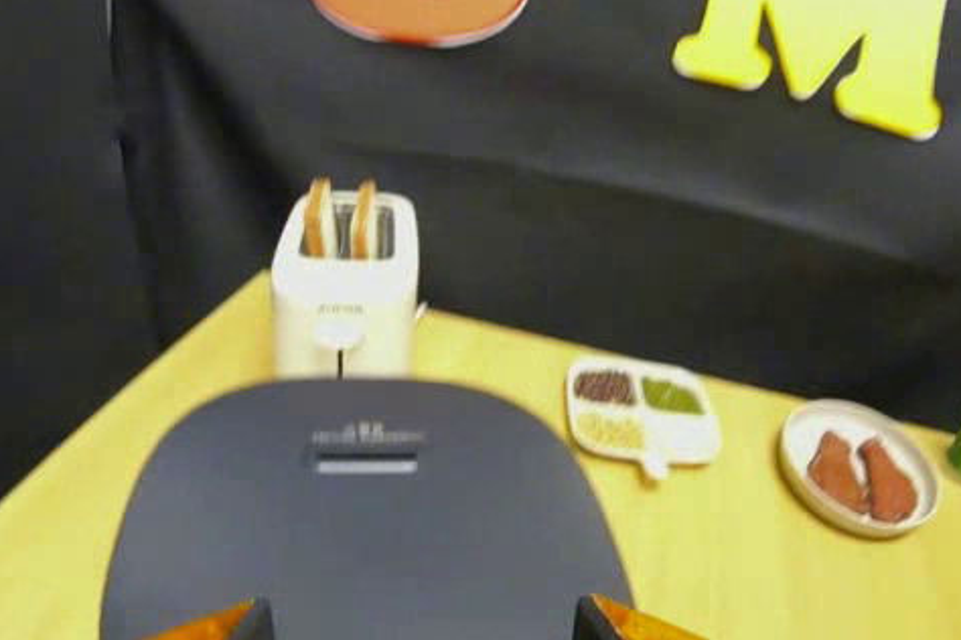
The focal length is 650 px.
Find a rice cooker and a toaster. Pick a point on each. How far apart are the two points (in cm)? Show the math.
Rice cooker: pixel (363, 557), depth ≈ 22.3 cm
Toaster: pixel (347, 284), depth ≈ 48.7 cm
Offset across the image ≈ 14.9 cm
Depth offset = 48.7 - 22.3 = 26.4 cm
Straight-line distance = sqrt(offset across the image^2 + depth offset^2) = sqrt(14.9^2 + 26.4^2) = 30.3 cm
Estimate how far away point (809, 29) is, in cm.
52.7
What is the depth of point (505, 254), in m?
0.755
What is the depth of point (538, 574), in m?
0.223
